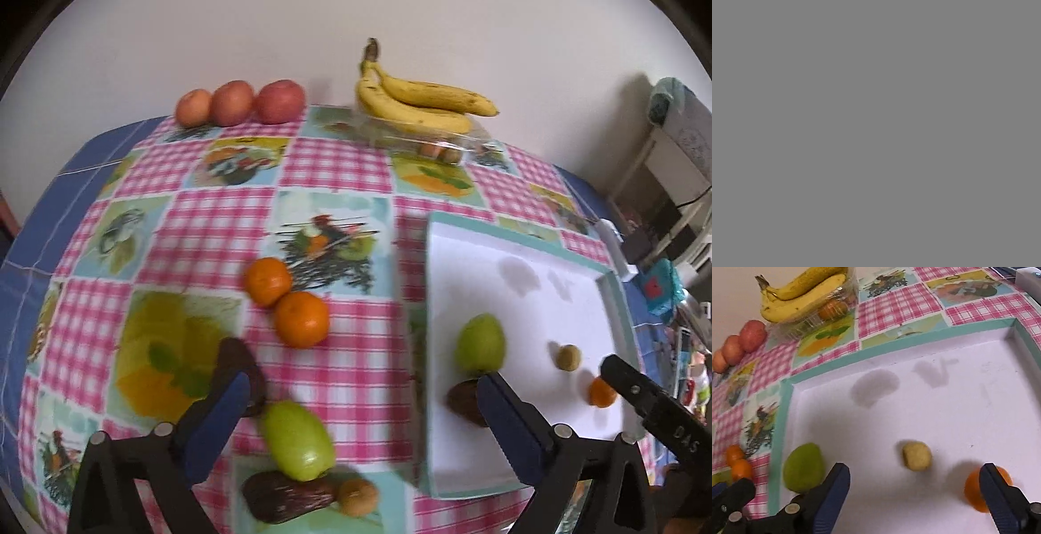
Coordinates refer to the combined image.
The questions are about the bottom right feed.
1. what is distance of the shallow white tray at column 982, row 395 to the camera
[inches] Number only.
7.1
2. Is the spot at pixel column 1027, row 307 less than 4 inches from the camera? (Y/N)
N.
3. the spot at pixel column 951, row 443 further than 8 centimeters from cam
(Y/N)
Y.
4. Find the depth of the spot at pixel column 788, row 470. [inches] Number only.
7.1
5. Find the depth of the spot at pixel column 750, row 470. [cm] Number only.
24.2
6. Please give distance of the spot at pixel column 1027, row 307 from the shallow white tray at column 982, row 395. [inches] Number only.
6.2
